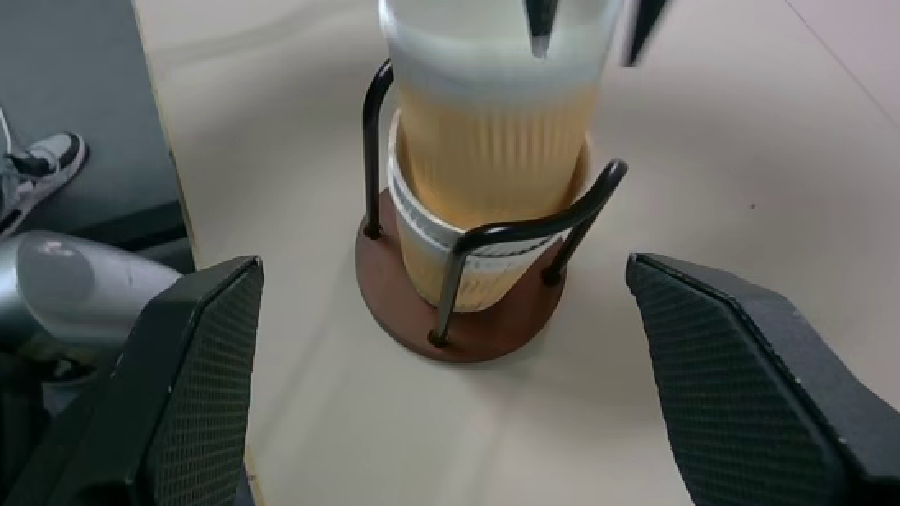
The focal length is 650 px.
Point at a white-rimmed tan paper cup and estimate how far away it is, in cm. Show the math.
Position in the image: (496, 117)
Opposite edges: (400, 95), (601, 65)
Size in the image = √((601 - 400)² + (95 - 65)²) = 203 px
Physical size ≈ 5.7 cm
Distance from the camera = focal length · physical size / size in the image = 650 · 5.7 / 203 = 18.3 cm
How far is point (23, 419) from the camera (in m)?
0.373
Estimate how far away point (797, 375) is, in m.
0.066
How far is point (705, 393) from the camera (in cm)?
8.1
